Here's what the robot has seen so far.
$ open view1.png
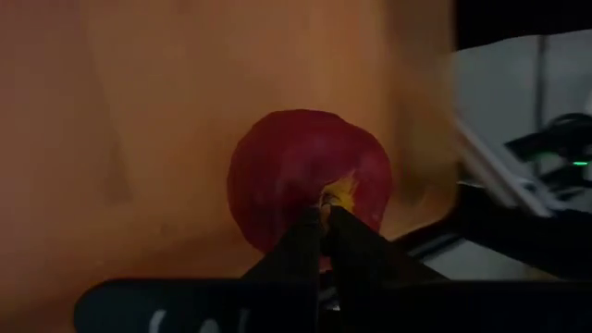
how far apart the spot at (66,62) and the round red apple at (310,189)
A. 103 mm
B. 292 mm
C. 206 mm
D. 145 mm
D
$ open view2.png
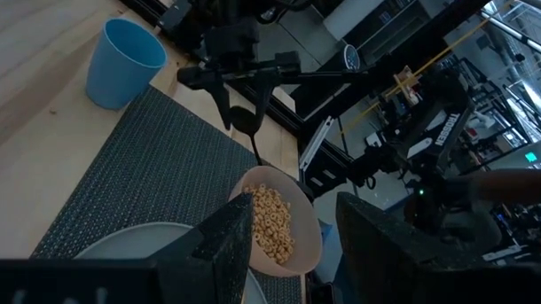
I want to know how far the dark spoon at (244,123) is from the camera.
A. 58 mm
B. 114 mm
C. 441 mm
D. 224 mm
C
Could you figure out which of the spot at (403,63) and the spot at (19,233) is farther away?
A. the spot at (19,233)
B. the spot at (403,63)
B
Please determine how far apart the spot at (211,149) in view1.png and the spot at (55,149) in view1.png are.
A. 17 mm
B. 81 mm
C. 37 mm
B
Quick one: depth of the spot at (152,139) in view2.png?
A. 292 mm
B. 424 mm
B
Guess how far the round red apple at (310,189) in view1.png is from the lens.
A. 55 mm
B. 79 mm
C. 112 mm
C
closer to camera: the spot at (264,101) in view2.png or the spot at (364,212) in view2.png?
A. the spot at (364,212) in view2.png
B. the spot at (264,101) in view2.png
A
